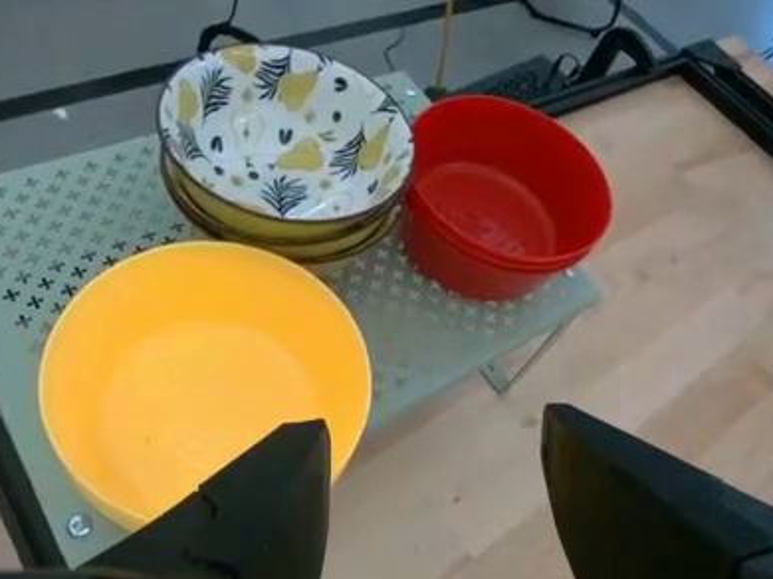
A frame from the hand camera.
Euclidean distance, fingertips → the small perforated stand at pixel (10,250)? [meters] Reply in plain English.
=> The gap from the gripper tips to the small perforated stand at pixel (10,250) is around 0.287 meters.
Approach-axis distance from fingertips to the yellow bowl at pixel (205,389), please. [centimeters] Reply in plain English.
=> Moving straight along its axis, the tool tip reaches the level of the yellow bowl at pixel (205,389) after 13.3 centimeters.
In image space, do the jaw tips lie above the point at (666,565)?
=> Yes.
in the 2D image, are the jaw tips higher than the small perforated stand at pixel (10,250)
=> No.
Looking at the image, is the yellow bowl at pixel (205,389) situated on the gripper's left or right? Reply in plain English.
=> Relative to the end effector, the yellow bowl at pixel (205,389) falls on the left.
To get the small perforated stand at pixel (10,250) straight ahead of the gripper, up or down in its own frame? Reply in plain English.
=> To aim directly at the small perforated stand at pixel (10,250), the end effector must shift, in its own frame, down.
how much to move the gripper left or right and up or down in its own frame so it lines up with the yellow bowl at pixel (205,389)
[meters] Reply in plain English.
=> In the gripper's frame, pointing the fingers straight at the yellow bowl at pixel (205,389) calls for a shift of 0.077 meters to the left and 0.059 meters down.
